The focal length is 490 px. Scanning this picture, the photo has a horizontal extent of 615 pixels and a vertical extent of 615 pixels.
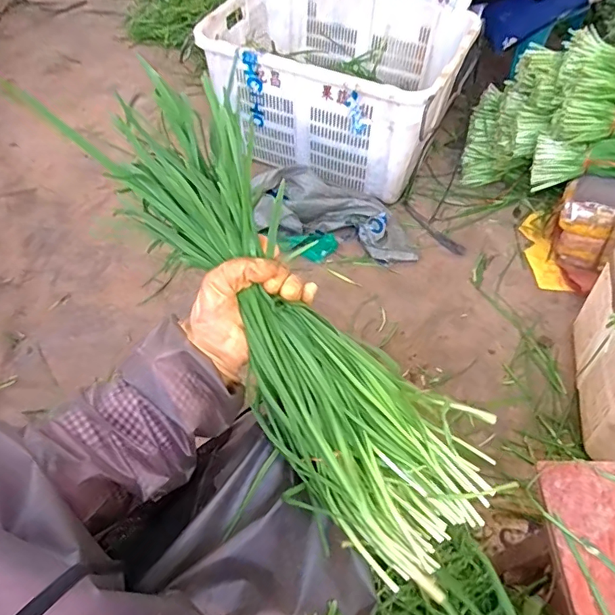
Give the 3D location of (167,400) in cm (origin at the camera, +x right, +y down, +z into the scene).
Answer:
(-11.6, 7.7, 39.6)

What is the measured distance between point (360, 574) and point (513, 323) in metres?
0.946

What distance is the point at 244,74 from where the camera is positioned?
1329mm

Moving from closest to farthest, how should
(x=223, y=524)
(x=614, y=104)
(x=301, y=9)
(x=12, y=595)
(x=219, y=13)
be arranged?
(x=12, y=595)
(x=223, y=524)
(x=614, y=104)
(x=219, y=13)
(x=301, y=9)

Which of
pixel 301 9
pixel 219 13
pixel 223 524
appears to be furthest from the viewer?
pixel 301 9

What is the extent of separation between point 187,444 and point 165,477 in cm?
3.4

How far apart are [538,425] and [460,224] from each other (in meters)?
0.634

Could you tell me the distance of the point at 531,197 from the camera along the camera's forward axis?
153.4 cm

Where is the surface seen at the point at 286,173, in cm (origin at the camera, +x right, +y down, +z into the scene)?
(-5.8, -36.0, 134.4)

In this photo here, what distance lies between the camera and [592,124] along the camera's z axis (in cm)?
125.4

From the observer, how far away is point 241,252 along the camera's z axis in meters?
0.436

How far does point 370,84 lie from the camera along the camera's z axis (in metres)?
1.207

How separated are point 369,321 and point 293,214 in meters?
0.350

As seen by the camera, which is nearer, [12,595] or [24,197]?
[12,595]

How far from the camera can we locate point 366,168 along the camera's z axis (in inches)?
55.22

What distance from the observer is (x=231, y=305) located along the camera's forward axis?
16.96 inches

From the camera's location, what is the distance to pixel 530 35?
61.98 inches

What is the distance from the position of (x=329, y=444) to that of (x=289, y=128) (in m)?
1.193

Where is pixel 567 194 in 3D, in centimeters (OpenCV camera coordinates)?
(68.2, -29.4, 131.8)

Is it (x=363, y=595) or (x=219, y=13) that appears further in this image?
(x=219, y=13)

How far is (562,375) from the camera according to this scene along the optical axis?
1.154 m

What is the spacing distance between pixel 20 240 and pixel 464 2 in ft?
4.821
